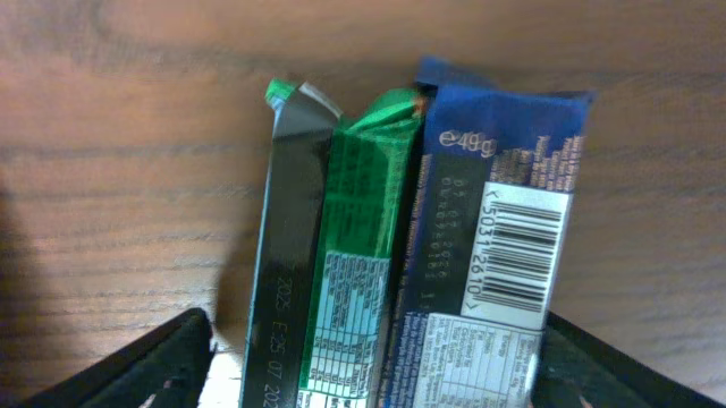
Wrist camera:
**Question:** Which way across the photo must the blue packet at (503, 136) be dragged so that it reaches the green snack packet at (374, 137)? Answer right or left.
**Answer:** left

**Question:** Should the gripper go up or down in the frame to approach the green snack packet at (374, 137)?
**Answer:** up

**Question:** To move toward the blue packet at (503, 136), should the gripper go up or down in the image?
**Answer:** up

